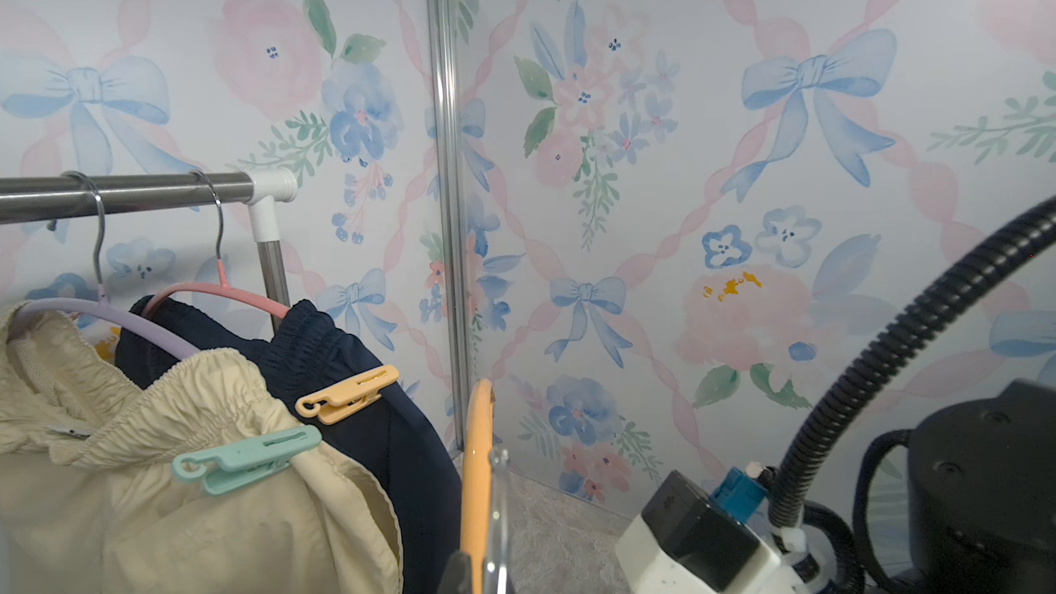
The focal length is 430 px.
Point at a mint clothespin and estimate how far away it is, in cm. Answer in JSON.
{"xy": [246, 462], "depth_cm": 20.8}
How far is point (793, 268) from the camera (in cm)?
58.1
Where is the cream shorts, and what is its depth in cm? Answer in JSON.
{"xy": [198, 568], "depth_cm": 26.0}
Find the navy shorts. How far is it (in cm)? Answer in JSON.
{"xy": [400, 456], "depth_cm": 30.6}
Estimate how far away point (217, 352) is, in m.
0.253
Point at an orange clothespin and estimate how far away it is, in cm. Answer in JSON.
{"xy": [346, 392], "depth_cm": 26.6}
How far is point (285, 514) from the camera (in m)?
0.251
